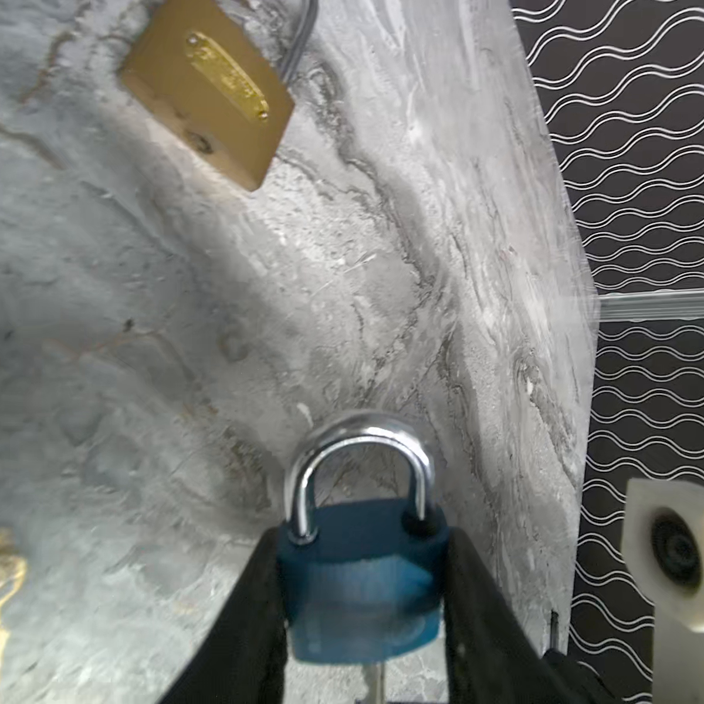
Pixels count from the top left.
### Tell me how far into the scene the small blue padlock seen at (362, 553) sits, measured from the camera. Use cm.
8.0

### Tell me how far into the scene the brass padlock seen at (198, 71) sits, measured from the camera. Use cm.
14.1

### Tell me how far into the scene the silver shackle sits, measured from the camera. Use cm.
8.0

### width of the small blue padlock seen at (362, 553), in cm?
3.7

